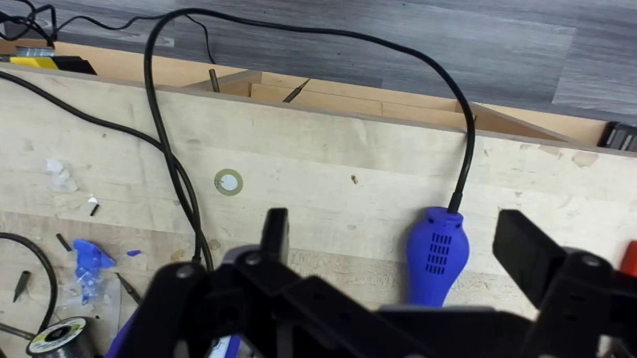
Looking at this photo, what's the depth of the handle seen at (437, 258), in millimeters? Answer in a sentence. The estimated depth of the handle seen at (437, 258) from the camera is 341 mm.
depth of the holder seen at (233, 353)
I need it in millimeters. Answer in a sentence. In camera coordinates, the holder seen at (233, 353) has a depth of 336 mm.
Please determine whether the point at (201, 213) is closer to the camera than the point at (496, 20). Answer yes or no. Yes.
What's the camera's distance to the solder spool seen at (61, 342), in millimeters? Answer in a sentence. Seen from the camera, the solder spool seen at (61, 342) lies at a depth of 374 mm.
Depth to the point at (379, 337), please. I need it in millimeters. Answer in a sentence. The camera sees the point at (379, 337) at a depth of 75 mm.
Estimate depth: the point at (465, 201). I need it in millimeters. Answer in a sentence. The point at (465, 201) appears at a camera distance of 363 mm.
Which of the two, the point at (8, 238) or the point at (344, 71), is further from the camera? Answer in a sentence. In terms of distance to the camera, between the point at (8, 238) and the point at (344, 71) the larger belongs to the point at (344, 71).
